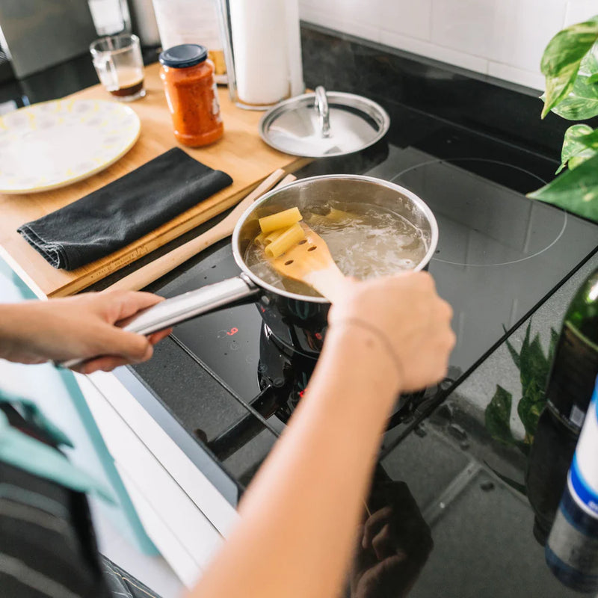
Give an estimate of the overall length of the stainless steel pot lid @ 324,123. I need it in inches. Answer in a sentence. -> The actual length of the stainless steel pot lid @ 324,123 is close to 6.3 inches.
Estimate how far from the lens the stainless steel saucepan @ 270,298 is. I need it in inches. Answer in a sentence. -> The stainless steel saucepan @ 270,298 appears at a camera distance of 29.8 inches.
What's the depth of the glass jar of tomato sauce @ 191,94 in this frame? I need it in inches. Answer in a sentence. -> The range from the camera to the glass jar of tomato sauce @ 191,94 is 41.1 inches.
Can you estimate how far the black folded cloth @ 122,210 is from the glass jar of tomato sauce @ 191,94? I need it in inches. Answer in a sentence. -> Between the glass jar of tomato sauce @ 191,94 and the black folded cloth @ 122,210, the distance is 6.6 inches.
